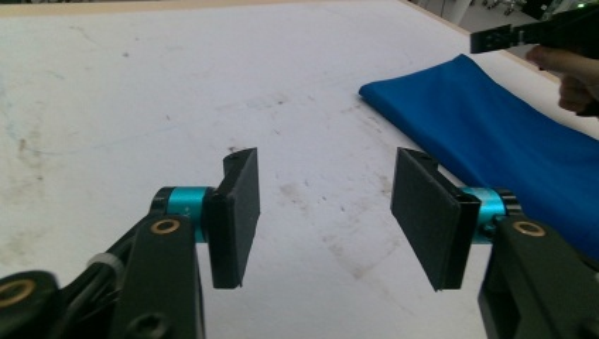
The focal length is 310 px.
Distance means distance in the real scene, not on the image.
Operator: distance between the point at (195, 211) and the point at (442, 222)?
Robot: Close to 65 mm.
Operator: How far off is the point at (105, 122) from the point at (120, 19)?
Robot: Approximately 184 mm.
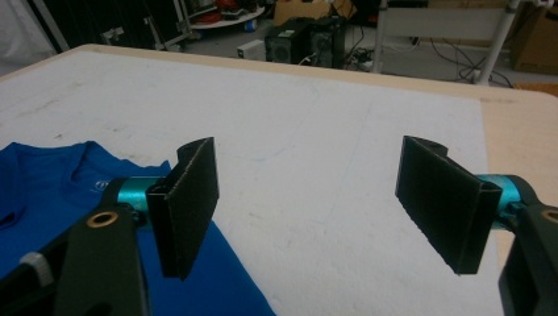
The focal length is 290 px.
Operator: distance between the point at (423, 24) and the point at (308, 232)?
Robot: Close to 1684 mm.
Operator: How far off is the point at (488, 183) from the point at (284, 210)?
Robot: Approximately 190 mm.
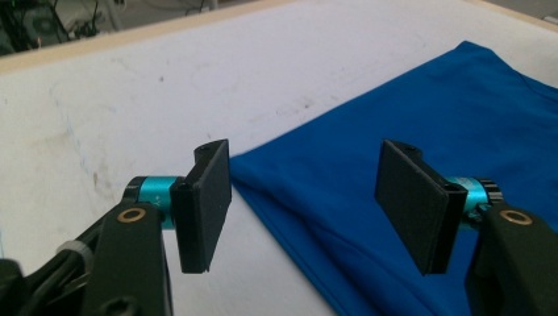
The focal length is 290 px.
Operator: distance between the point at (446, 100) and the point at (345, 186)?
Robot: Close to 158 mm.
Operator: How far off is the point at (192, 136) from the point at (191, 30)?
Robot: Approximately 210 mm.
